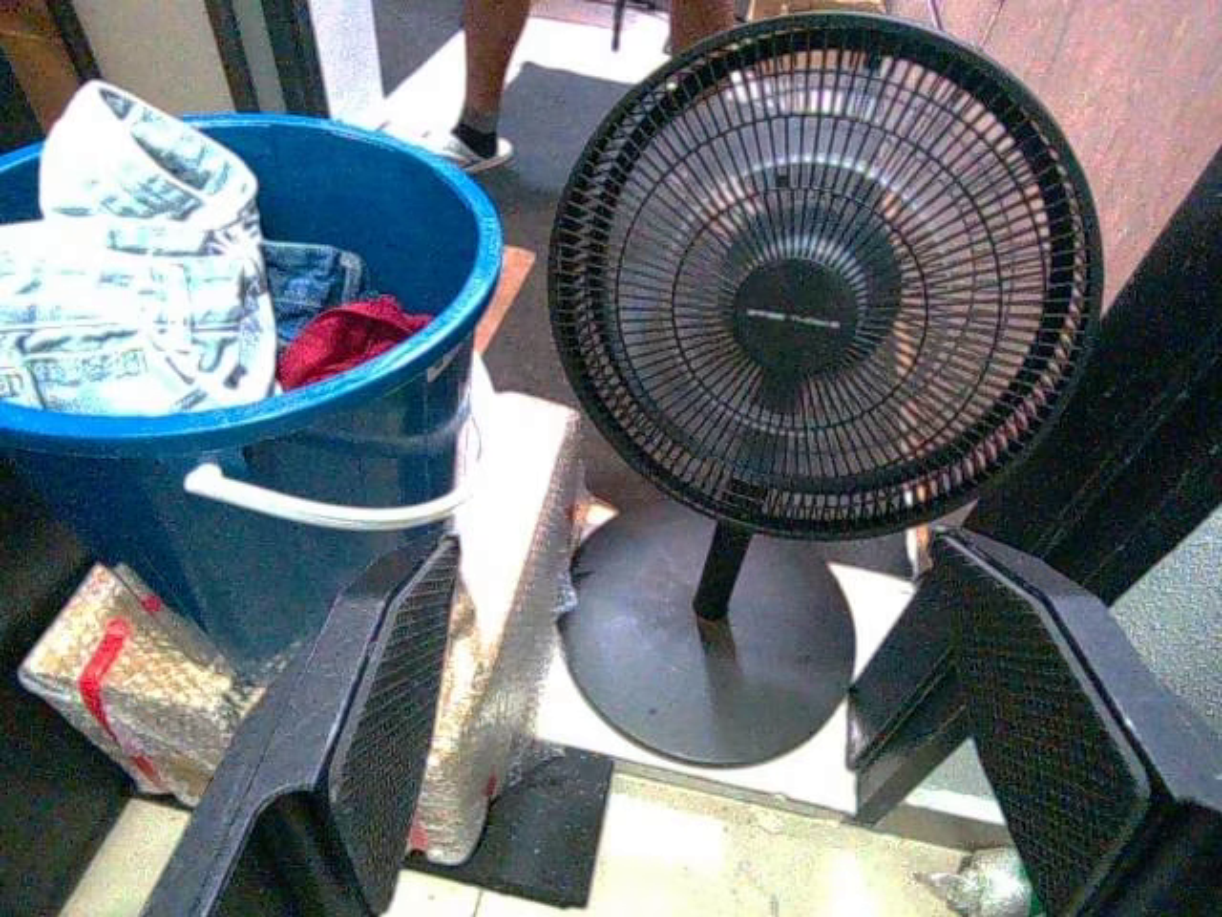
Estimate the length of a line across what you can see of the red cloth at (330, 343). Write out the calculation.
Real size ≈ 9.6 cm
Edges: (277, 370), (400, 308)
Size in pixels = √((400 - 277)² + (370 - 308)²) = 138 px
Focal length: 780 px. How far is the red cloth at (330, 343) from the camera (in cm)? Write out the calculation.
Distance from the camera = focal length × real size / size in pixels = 780 × 9.6 / 138 = 54.3 cm
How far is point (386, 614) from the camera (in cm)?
8.7
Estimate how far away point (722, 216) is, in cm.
49.5
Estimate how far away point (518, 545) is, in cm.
67.0
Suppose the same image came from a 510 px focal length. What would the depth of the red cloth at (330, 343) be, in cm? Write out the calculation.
Distance from the camera = focal length × real size / size in pixels = 510 × 9.6 / 138 = 35.5 cm
